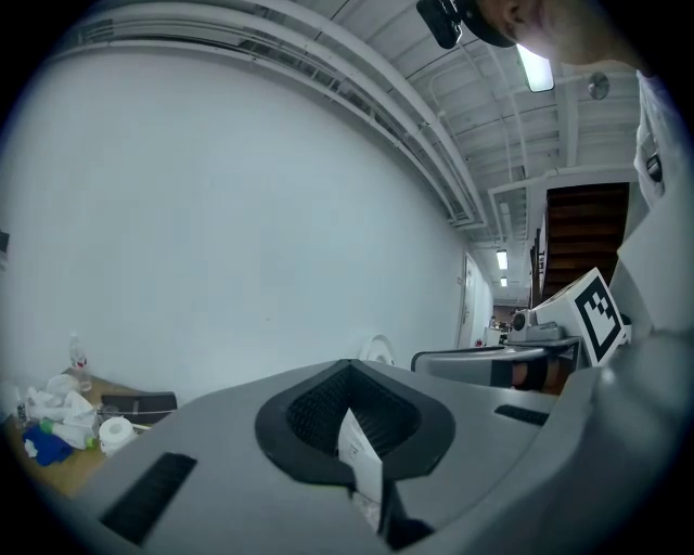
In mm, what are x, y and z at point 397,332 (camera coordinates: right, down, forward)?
(403, 446, 1260)

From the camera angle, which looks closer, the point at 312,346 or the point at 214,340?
the point at 214,340

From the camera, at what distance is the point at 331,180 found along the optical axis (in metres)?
0.894

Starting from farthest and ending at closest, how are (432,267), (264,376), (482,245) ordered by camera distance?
(482,245) > (432,267) > (264,376)

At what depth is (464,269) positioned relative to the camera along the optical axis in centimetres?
250.2

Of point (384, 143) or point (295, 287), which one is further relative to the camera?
point (384, 143)

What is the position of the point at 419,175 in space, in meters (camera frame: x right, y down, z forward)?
(0.810, -1.166, 1.595)

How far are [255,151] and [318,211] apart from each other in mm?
454

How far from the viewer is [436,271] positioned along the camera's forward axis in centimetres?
173.8

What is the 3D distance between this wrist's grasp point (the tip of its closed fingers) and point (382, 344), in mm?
1028

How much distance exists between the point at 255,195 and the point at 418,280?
141.0 cm

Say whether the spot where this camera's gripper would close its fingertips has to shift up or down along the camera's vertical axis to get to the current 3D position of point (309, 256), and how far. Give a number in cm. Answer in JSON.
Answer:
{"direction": "up", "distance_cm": 16.1}

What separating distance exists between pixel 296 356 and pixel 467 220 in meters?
2.589

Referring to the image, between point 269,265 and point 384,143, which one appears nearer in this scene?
point 269,265

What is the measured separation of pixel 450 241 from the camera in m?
2.097

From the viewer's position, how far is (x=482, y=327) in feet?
12.830

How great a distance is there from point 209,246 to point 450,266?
2.497m

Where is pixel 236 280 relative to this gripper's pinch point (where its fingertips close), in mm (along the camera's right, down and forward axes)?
(-469, -42, 496)

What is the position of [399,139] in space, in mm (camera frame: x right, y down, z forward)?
(450, -1203, 1135)

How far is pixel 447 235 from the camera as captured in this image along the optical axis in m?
2.015

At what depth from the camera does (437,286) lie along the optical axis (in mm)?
1754

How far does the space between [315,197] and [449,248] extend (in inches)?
79.05

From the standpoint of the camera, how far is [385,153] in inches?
48.77

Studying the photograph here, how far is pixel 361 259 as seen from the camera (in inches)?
40.50

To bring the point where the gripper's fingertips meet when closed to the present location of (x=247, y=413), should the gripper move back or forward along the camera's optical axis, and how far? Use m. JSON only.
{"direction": "back", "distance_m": 0.058}

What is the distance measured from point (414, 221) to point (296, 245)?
46.90 inches

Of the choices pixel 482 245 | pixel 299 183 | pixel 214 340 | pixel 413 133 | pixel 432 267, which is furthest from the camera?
pixel 482 245
